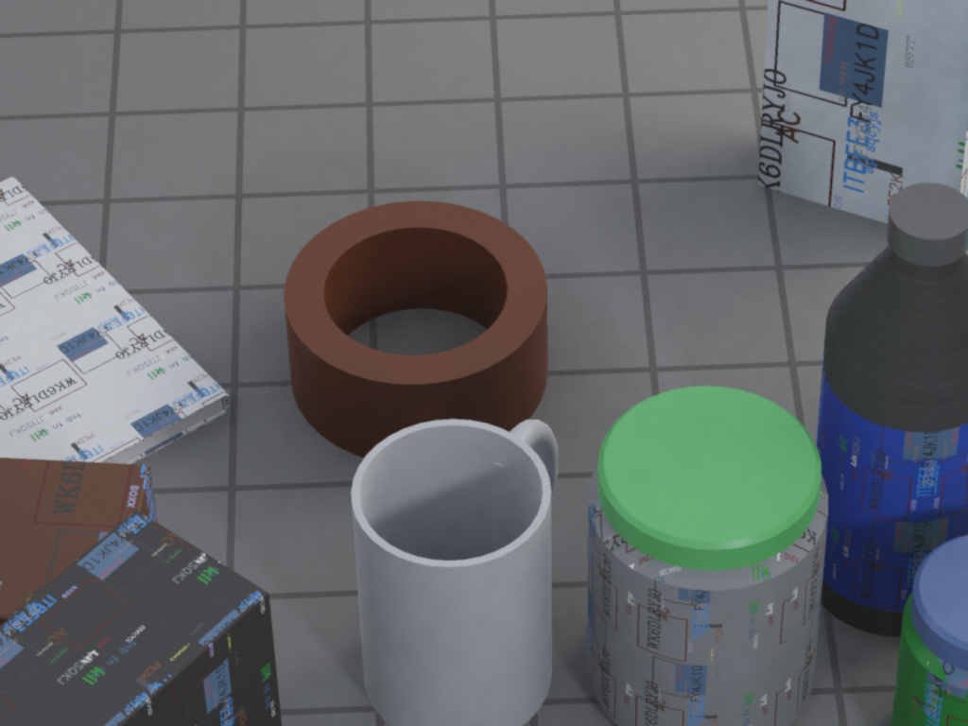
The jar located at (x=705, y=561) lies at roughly 1.19 m from the camera.
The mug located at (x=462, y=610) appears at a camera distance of 1.22 m.
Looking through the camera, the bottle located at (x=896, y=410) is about 1.22 m away.
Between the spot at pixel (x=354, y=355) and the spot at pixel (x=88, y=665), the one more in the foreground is the spot at pixel (x=88, y=665).
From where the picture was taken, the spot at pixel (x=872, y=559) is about 1.28 m away.
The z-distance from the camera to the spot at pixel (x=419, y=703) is 1.26 m.
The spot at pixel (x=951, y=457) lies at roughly 1.24 m from the camera.
